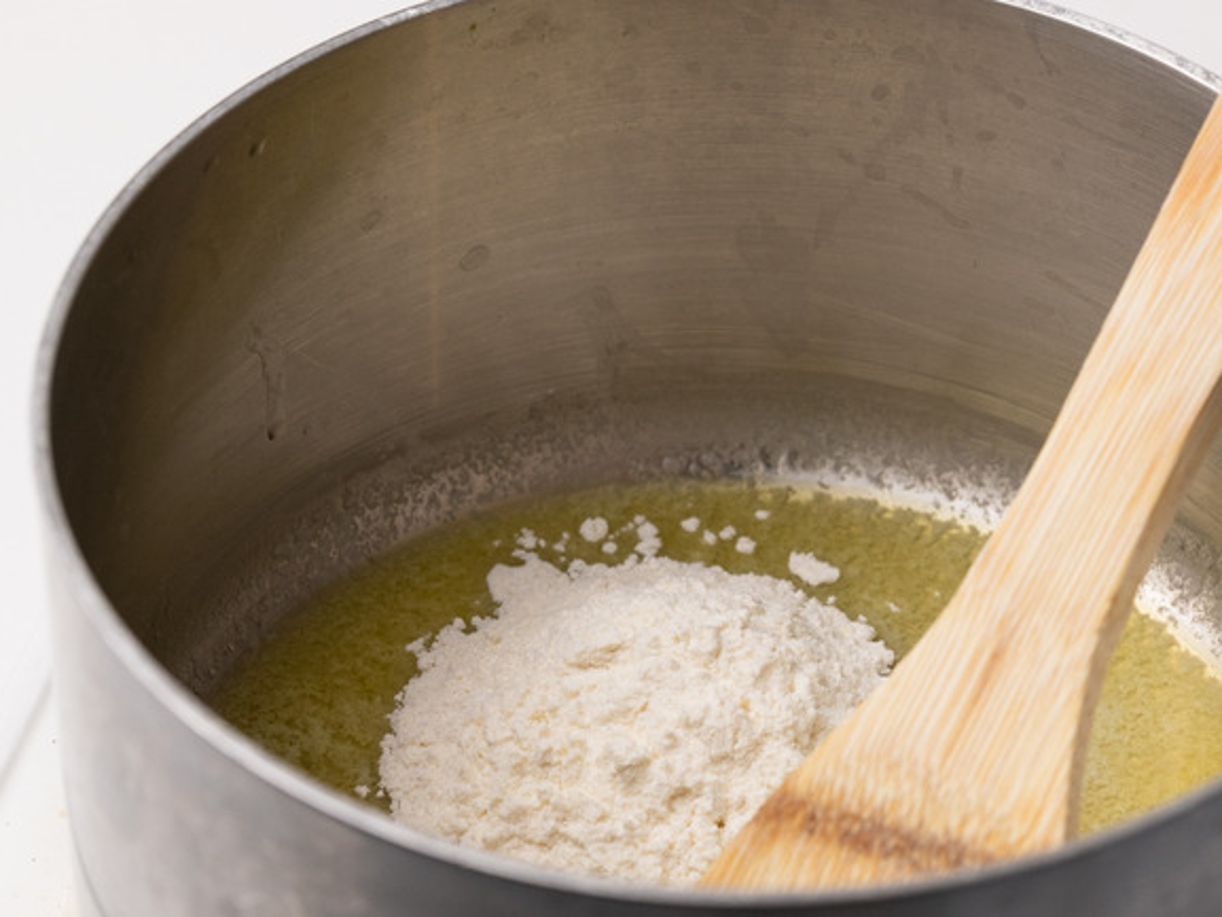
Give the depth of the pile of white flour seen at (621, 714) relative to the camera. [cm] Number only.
40.4
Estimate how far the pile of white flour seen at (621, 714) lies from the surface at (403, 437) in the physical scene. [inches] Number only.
2.7
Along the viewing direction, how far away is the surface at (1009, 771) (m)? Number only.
0.352
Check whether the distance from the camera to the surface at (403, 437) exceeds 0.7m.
no
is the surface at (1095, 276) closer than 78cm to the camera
yes
